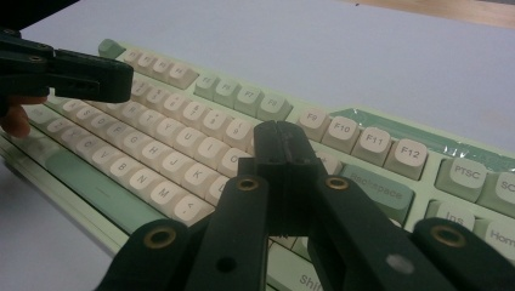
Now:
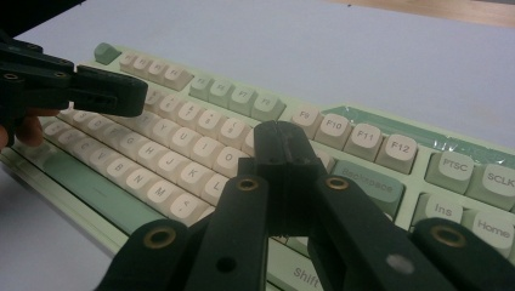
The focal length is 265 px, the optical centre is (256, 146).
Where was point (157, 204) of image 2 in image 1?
[160, 205]
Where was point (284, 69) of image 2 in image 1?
[290, 69]
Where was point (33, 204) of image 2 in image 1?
[34, 201]
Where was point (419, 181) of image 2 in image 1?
[429, 188]
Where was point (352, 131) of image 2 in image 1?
[361, 135]
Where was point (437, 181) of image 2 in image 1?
[448, 188]
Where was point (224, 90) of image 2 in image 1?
[229, 90]
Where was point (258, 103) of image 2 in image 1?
[264, 104]
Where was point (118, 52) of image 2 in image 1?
[122, 49]
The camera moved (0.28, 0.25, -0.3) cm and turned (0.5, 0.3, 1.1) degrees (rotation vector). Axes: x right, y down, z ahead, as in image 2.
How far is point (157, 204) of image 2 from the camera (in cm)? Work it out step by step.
In image 1: (160, 205)
Lens distortion: small
Without the rotation = (160, 205) rotated by (-0.5, -0.3, -1.1) degrees = (159, 209)
Disparity in y = 209 - 204 = 5 px, too small to triangulate
Depth ~ 14.8 cm
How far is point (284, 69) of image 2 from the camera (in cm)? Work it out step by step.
In image 1: (290, 69)
Lens distortion: small
Without the rotation = (290, 69) rotated by (-0.5, -0.3, -1.1) degrees = (287, 71)
Disparity in x = 287 - 284 = 3 px, too small to triangulate
Depth ~ 25.6 cm
